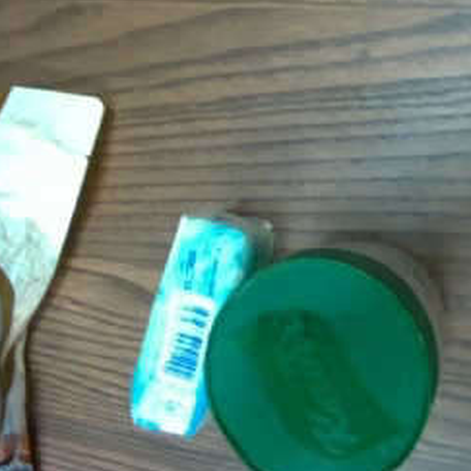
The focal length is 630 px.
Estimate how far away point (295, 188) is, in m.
0.265
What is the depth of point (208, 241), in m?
0.218
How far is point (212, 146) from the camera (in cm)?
27.6
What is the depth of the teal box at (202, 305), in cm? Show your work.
True span ≈ 7.6 cm
Edge pixels: (161, 431), (232, 218)
Span in the image = √((232 - 161)² + (431 - 218)²) = 225 px
Depth = focal length · true span / span in the image = 630 · 7.6 / 225 = 21.3 cm
